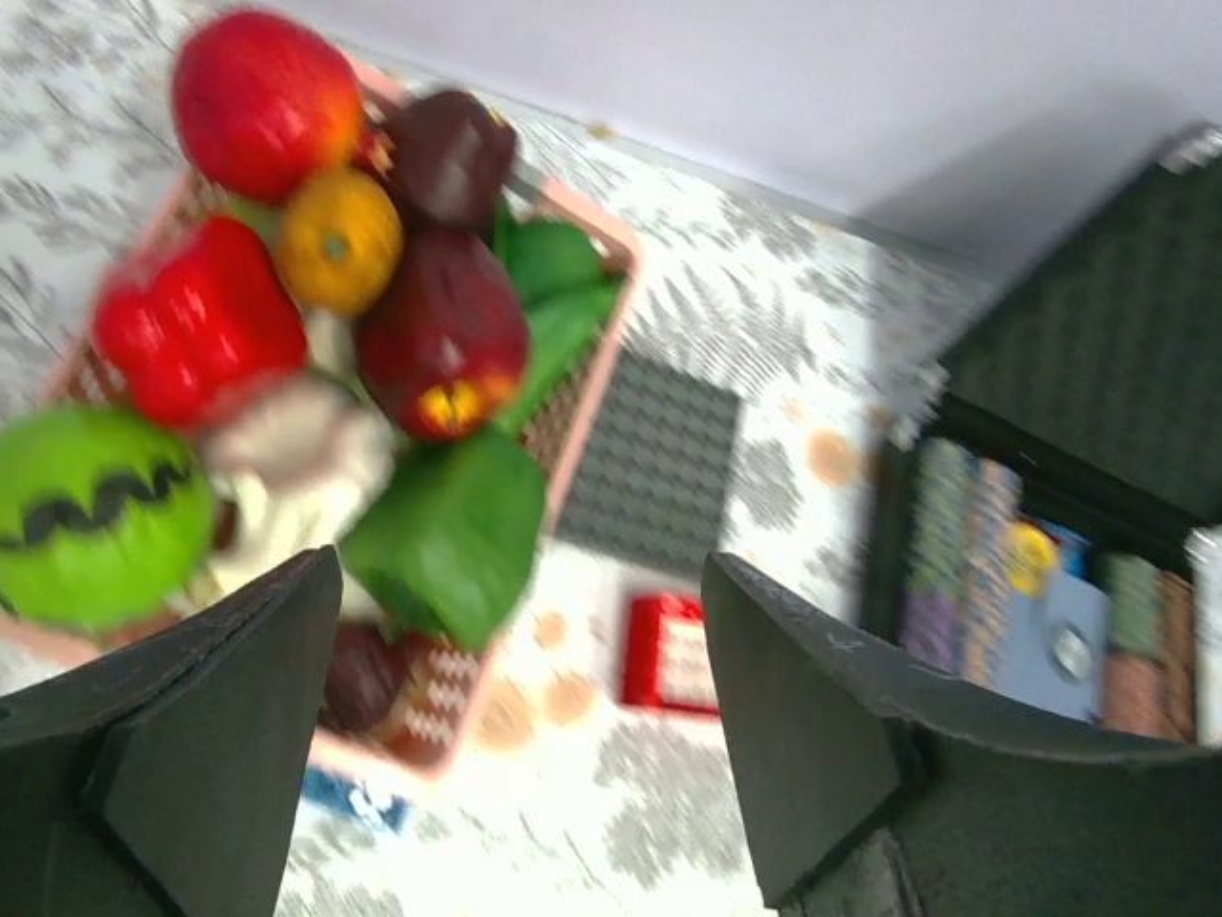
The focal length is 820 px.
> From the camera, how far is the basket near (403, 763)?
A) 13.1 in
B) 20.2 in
A
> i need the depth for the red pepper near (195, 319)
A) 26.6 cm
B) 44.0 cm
A
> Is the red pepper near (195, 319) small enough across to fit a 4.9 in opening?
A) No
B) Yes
B
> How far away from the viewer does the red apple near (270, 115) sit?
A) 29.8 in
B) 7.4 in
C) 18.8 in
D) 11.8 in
D
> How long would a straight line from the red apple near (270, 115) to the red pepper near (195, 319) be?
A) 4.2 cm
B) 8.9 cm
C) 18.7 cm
B
